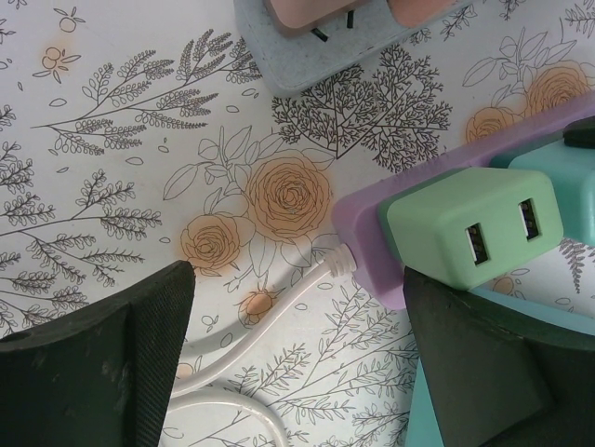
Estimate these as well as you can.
[request] checking depth order, the grey strip or the light green plug nearer the camera? Tell me briefly.
[reply] The closer one is the light green plug.
[request] Is the light green plug's width bigger than 4 inches? Yes or no?
[reply] no
